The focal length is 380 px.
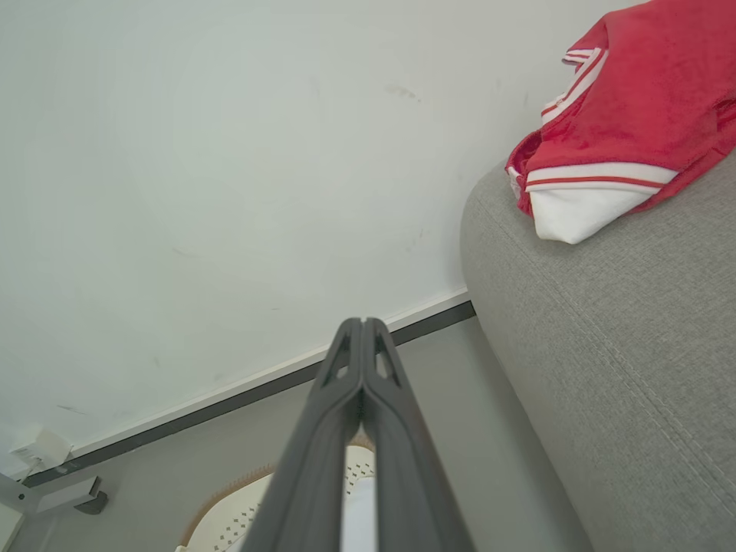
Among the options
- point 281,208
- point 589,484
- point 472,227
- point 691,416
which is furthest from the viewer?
point 281,208

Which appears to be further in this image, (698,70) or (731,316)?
(698,70)

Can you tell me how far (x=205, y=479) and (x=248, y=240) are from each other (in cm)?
49.0

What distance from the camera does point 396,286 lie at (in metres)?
0.709

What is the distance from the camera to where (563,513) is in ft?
1.409

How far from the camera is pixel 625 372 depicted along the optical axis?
0.212 meters

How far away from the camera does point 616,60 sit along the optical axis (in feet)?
0.901

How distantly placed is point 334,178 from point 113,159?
0.324m

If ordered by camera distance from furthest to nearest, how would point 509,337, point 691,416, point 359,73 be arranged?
point 359,73 > point 509,337 > point 691,416

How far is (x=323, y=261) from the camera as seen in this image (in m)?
0.666

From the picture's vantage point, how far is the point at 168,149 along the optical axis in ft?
1.802

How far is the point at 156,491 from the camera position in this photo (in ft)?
2.412

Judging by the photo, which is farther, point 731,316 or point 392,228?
point 392,228

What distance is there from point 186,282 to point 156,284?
2.13 inches

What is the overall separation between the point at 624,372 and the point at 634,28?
0.254 m

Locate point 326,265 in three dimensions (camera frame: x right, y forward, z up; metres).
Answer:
(-0.076, 0.672, 0.018)

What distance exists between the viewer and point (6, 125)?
1.670 feet

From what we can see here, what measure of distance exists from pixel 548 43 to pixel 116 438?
1142mm

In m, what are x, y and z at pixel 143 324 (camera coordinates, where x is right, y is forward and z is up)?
(-0.430, 0.702, -0.093)

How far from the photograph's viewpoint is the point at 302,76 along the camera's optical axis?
51.8 cm

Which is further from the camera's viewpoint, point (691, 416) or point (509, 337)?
point (509, 337)

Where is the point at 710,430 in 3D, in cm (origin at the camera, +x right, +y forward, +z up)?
(16.4, 16.6, -7.3)

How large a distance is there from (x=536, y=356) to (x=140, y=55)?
586 millimetres
